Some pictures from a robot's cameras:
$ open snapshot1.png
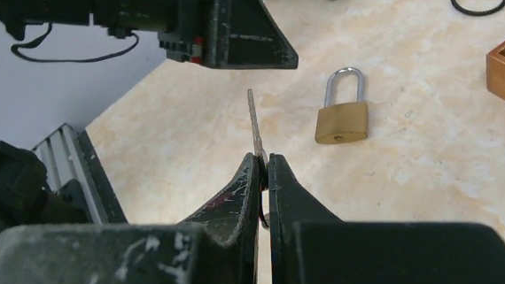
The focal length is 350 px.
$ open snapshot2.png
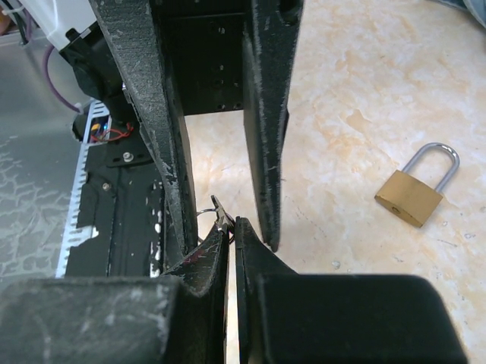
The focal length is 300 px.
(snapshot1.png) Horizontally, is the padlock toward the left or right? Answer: Right
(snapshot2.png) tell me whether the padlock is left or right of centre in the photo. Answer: Right
